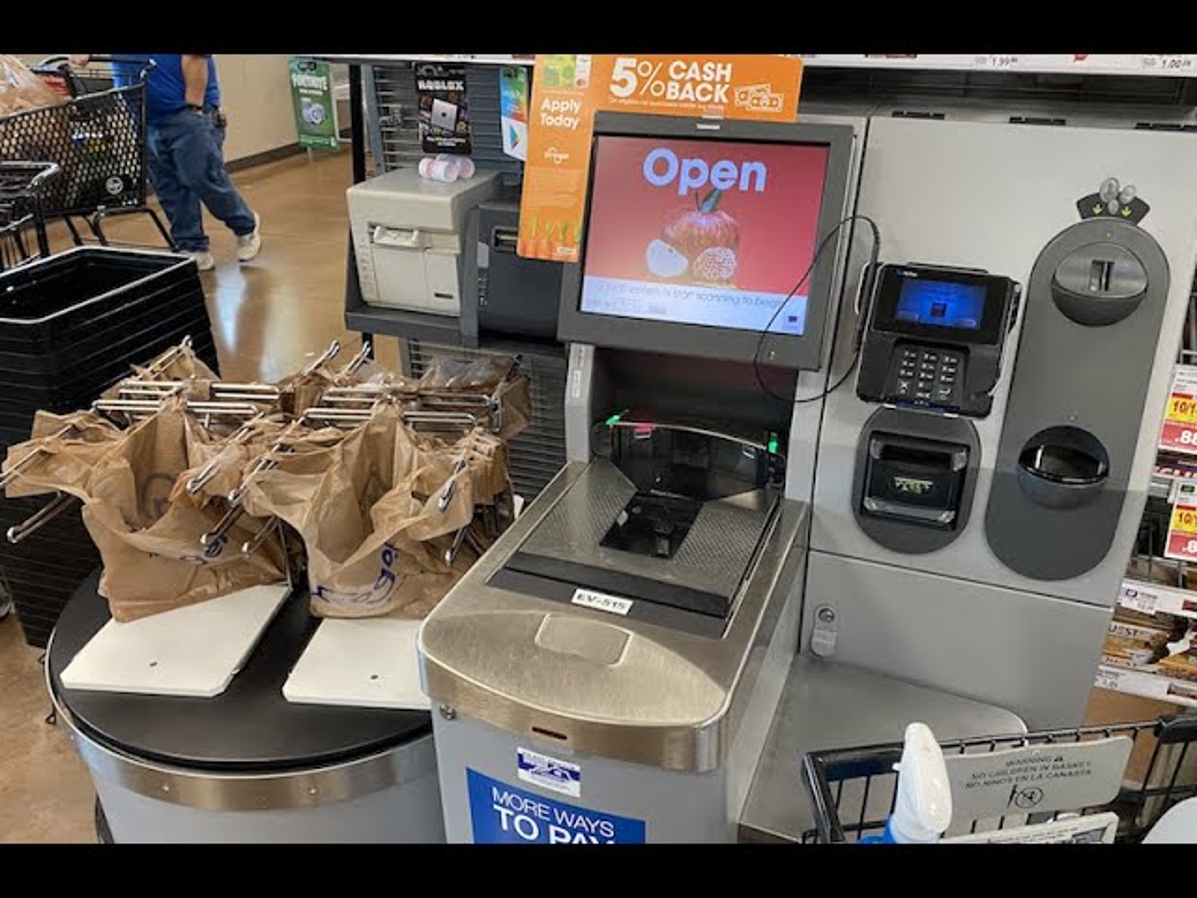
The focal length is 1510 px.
distance from camera to the black cable? Round it. -> 2.0 meters.
Find the depth of the card payment terminal. Round it. -> 1.9 meters.
How far away does the white receipt printer sit from the point where this was shot? Round it. -> 2.4 meters.
Let me know the depth of the spot at pixel x=163, y=741. Round it. -> 2.1 meters.
What's the straight distance from the white bagging scale platform near x=178, y=648 over to the card payment terminal near x=936, y=337? Round it. -> 1.1 meters.
What's the 3D distance the black cable near x=797, y=287 to the white receipt printer near x=414, y=238? Round it. -> 0.7 meters.
